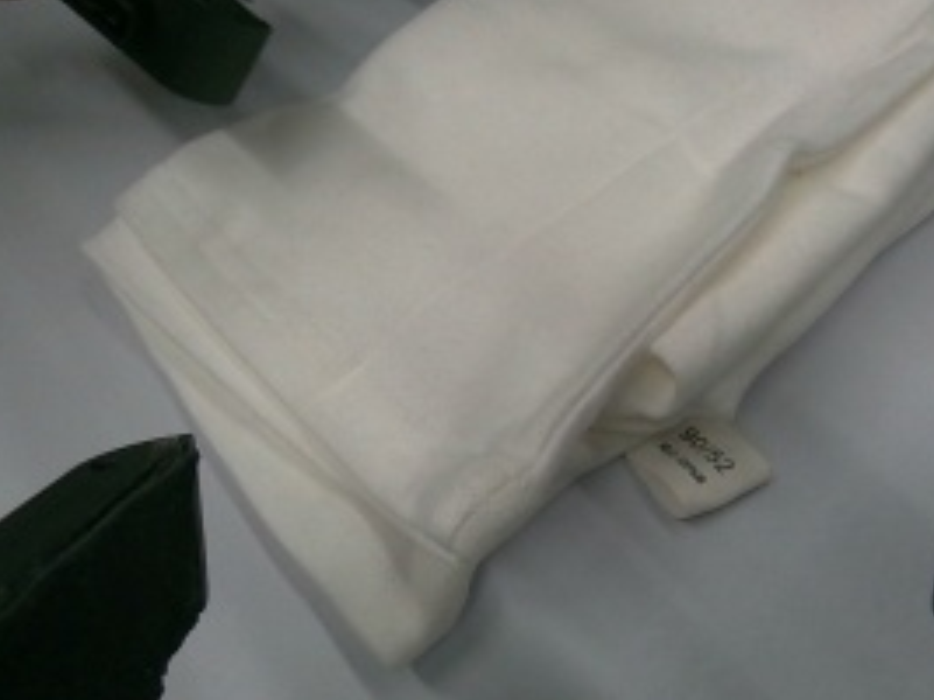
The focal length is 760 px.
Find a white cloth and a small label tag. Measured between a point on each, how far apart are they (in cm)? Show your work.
White cloth: at (484, 264), depth: about 15.9 cm
Small label tag: at (697, 463), depth: about 15.0 cm
Gap in the image plane: about 5.9 cm
Depth gap = 15.9 - 15.0 = 0.9 cm
Distance = sqrt(gap in the image plane^2 + depth gap^2) = sqrt(5.9^2 + 0.9^2) = 6.0 cm
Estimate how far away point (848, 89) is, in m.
0.17
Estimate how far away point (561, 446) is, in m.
0.12
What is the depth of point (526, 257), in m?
0.16
